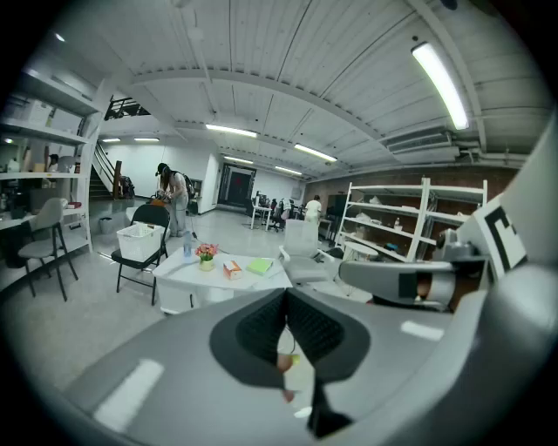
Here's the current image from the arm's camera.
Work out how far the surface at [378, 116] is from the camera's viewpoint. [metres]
1.597 metres
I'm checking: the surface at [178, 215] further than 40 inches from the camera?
yes
